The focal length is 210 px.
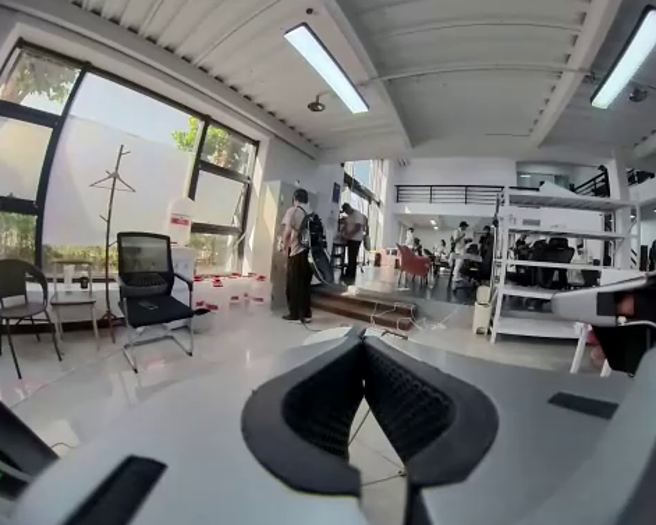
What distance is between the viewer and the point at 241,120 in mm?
2452

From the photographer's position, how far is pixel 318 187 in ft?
13.452

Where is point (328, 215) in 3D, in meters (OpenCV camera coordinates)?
(-0.014, -1.023, 4.473)

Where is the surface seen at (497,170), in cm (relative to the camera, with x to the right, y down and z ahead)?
(456.0, -243.1, 420.8)

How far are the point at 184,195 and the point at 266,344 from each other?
2052mm

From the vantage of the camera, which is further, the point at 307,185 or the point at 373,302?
the point at 307,185

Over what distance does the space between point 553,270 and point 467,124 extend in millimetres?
2449

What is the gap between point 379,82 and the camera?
5.071ft

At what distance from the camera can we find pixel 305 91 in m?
2.078

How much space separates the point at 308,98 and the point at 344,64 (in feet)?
2.602

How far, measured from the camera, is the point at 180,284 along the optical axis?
194.0cm

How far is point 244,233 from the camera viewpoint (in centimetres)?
317.0

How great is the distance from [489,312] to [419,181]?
168.14 inches

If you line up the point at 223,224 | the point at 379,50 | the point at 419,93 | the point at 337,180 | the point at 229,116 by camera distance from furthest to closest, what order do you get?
1. the point at 337,180
2. the point at 223,224
3. the point at 229,116
4. the point at 419,93
5. the point at 379,50

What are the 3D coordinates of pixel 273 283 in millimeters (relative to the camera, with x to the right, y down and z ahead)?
(-745, 291, 2899)

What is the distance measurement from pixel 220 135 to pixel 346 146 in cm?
211.5

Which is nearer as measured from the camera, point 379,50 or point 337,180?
point 379,50

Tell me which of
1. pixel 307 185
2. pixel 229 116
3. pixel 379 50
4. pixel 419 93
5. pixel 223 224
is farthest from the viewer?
pixel 307 185

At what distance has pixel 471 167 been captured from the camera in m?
4.511

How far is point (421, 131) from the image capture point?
8.382ft

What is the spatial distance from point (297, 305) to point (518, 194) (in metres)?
2.985

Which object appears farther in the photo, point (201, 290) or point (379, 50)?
point (201, 290)

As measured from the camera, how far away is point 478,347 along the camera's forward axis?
193.1 cm
